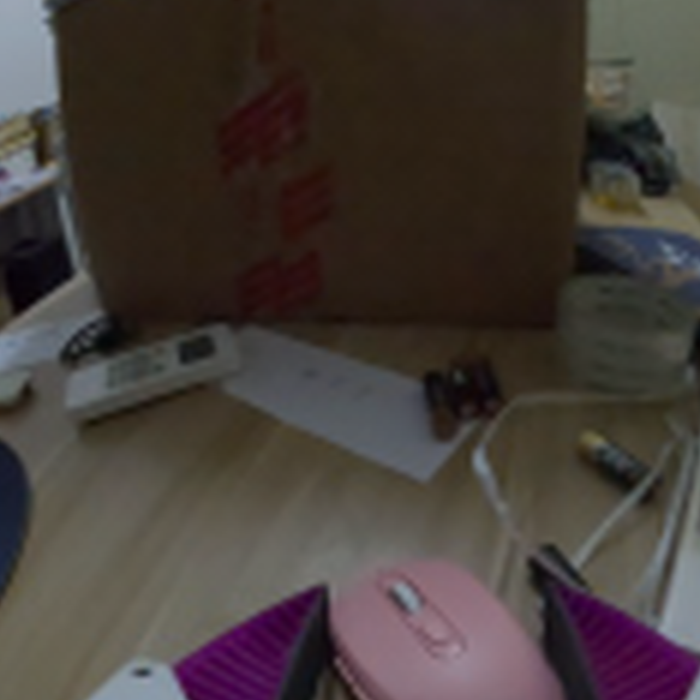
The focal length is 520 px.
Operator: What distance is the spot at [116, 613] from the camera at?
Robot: It's about 0.20 m away.
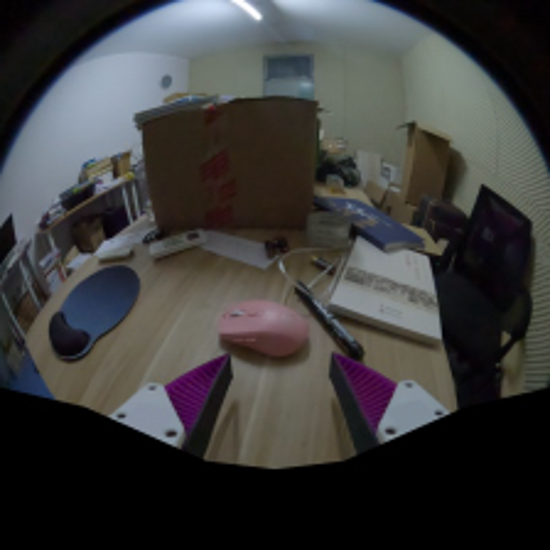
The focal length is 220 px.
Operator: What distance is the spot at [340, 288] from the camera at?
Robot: It's about 0.31 m away.
